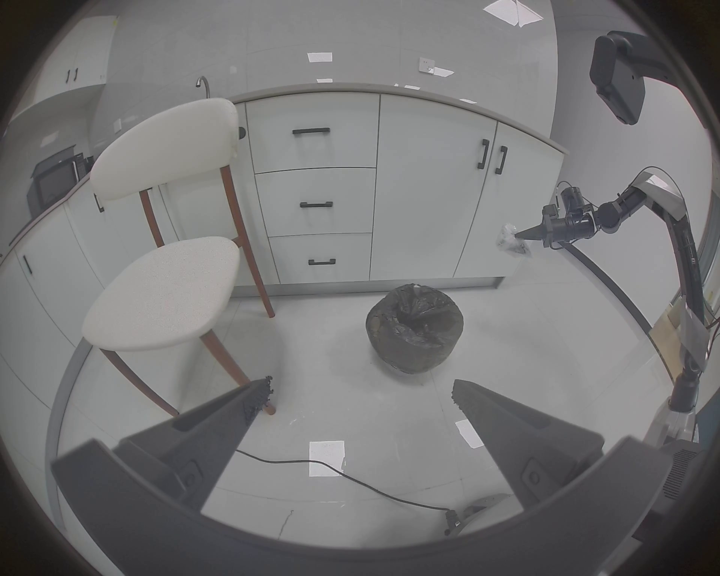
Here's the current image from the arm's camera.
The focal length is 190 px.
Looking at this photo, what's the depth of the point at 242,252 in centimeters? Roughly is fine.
67 cm.
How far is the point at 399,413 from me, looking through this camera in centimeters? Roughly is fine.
53 cm.
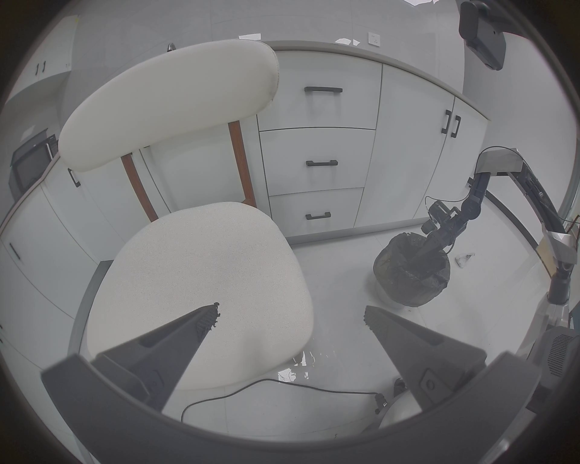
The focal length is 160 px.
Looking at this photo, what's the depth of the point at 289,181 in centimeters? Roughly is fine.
52 cm.
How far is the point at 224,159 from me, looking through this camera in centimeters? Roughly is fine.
43 cm.
